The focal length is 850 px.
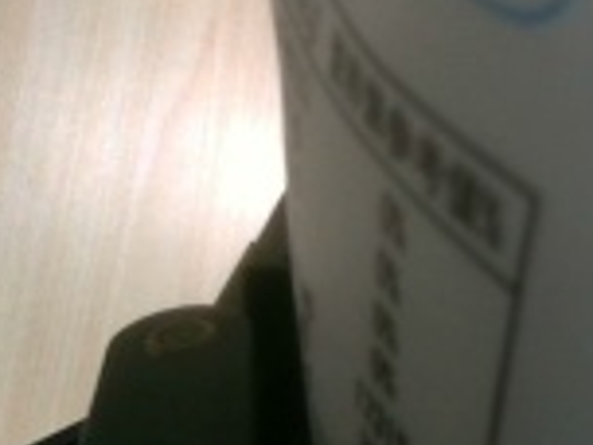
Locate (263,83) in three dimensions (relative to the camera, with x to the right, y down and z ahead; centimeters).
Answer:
(-1.0, -4.5, 28.0)

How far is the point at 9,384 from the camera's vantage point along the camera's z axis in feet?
0.65

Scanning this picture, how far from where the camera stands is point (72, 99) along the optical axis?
20.0 cm

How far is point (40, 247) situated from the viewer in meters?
0.20

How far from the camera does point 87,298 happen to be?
0.707 ft

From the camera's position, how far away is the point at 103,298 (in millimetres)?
222

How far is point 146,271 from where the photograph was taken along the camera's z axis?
236 mm

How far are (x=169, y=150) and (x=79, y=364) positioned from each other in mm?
58

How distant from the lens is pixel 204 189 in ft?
0.84

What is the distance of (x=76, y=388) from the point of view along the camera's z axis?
21.7 cm

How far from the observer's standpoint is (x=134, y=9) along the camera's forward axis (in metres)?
0.21

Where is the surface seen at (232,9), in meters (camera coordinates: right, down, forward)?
(-0.018, -0.063, 0.257)

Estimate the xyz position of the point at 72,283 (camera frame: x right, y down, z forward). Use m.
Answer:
(-0.049, 0.013, 0.210)
